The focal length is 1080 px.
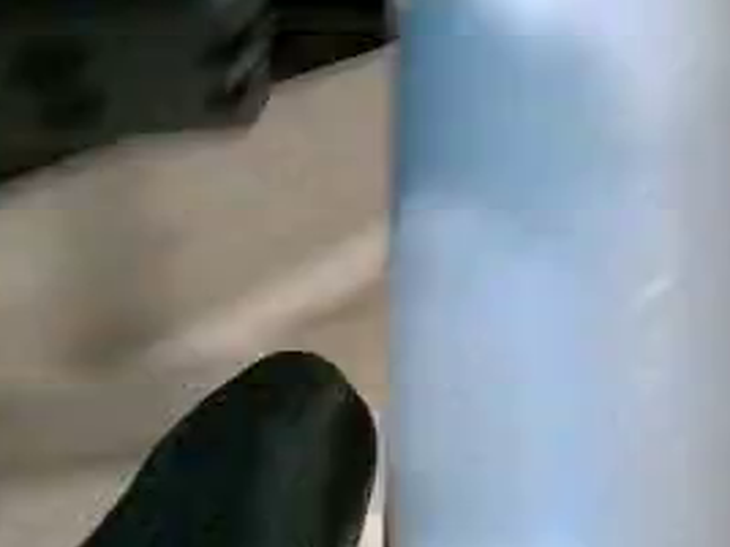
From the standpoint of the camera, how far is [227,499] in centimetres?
8.0

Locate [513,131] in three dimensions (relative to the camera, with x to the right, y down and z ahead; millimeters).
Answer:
(13, -12, 92)

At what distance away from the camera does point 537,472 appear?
8.1 centimetres

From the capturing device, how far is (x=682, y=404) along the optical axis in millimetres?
81

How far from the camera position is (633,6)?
9.5 centimetres

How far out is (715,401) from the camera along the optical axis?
81 millimetres

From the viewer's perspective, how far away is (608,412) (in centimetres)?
8.1

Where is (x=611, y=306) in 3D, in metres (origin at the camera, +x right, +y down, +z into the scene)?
(0.019, 0.003, 0.084)

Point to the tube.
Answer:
(595, 458)

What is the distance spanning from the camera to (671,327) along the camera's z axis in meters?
0.083

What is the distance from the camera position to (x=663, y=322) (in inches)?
3.27
